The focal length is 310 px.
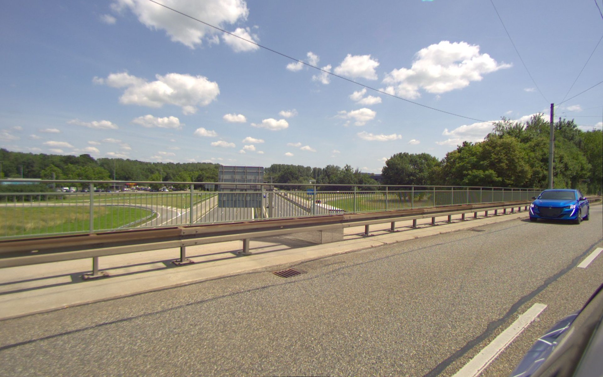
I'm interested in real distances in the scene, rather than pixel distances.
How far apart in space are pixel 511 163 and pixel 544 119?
135 feet

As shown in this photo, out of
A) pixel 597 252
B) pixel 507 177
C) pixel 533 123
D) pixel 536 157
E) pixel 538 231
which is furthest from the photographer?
pixel 533 123

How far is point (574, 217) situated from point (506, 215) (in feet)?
8.42

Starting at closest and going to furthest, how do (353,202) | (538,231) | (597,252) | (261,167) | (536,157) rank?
(597,252)
(538,231)
(353,202)
(261,167)
(536,157)

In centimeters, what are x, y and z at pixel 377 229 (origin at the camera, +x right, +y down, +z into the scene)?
(252, 135, 985)

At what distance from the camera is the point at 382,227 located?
1018 centimetres

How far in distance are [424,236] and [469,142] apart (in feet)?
152

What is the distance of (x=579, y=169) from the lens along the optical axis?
54.5 m

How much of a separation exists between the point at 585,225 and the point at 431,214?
670 cm

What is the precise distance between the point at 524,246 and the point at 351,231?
4.35m

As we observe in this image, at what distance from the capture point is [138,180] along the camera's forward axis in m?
7.91

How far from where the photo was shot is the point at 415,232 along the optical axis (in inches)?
371

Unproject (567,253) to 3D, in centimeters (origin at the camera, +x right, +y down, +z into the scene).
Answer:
(613, 149, 708)

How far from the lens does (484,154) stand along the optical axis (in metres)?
39.7

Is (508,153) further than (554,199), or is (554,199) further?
(508,153)

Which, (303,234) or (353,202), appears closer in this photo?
(303,234)

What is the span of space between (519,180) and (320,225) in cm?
4025

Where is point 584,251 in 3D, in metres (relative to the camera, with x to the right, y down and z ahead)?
(6.71, 1.50, 7.28)

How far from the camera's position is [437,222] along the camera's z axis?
12.0 metres

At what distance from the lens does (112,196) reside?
7.71 metres

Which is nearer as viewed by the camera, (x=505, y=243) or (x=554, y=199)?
(x=505, y=243)

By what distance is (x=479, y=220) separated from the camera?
13.1 m

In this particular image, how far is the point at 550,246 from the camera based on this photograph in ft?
25.8
